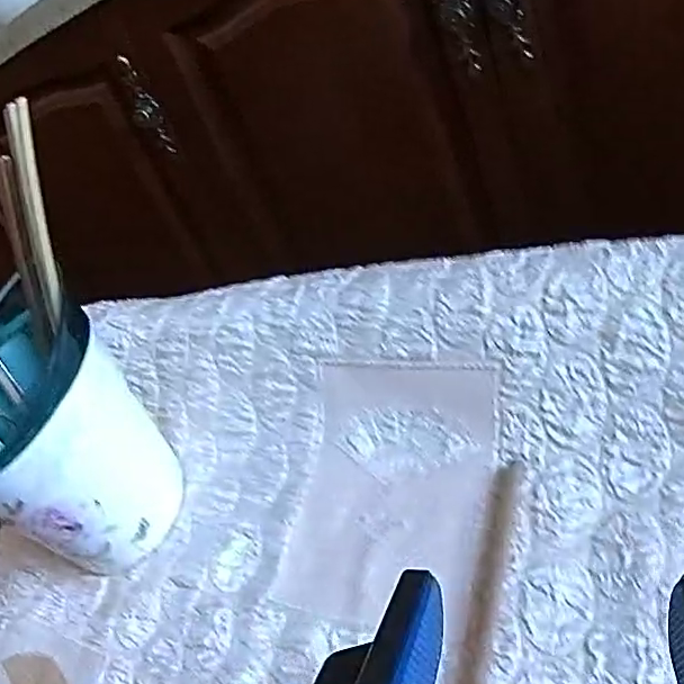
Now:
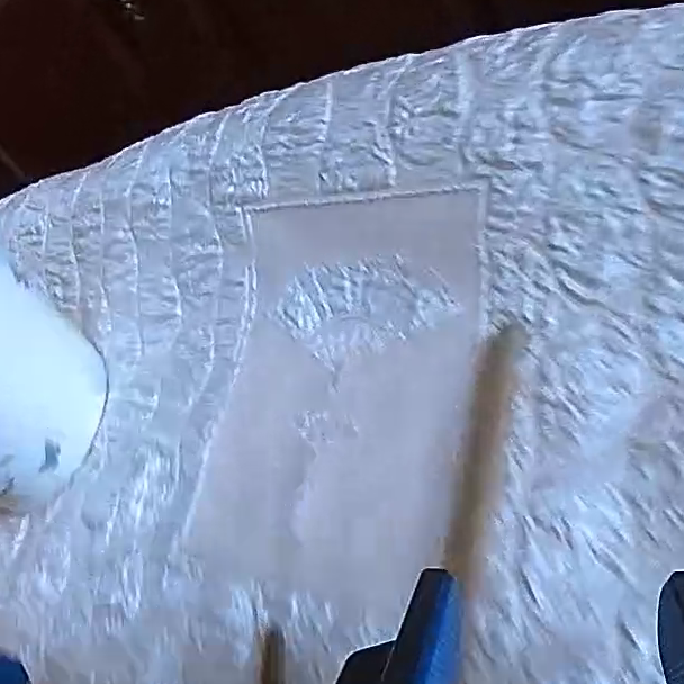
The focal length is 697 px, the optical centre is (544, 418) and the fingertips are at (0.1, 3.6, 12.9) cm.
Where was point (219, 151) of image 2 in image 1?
[298, 313]
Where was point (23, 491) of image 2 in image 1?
[114, 555]
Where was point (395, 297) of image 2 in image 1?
[432, 437]
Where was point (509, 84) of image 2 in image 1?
[518, 296]
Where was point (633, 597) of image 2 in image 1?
[595, 631]
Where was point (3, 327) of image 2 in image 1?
[119, 425]
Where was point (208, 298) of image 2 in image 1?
[282, 424]
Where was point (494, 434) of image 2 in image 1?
[503, 531]
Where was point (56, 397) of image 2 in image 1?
[149, 484]
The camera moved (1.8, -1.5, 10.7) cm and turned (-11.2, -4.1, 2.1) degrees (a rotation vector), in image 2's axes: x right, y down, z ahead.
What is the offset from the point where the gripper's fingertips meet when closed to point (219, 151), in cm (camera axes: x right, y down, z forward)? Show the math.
Match in image 1: (298, 313)
Lens distortion: too large to triangulate
Depth: about 24.1 cm
Right of the camera: about -12.9 cm
Down from the camera: about -10.7 cm
From the fingertips = (right, down, depth) - fingertips = (-12.9, -10.7, 24.1) - (0.1, 3.6, 12.9) = (-13.0, -14.3, 11.2) cm
Between the fingers? no
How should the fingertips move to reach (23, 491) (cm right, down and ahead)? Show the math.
Match in image 1: (114, 555)
Lens distortion: too large to triangulate
Depth: about 23.9 cm
Right of the camera: about -22.6 cm
Down from the camera: about 3.1 cm
From the fingertips = (right, down, depth) - fingertips = (-22.6, 3.1, 23.9) - (0.1, 3.6, 12.9) = (-22.7, -0.5, 11.0) cm
Between the fingers? no
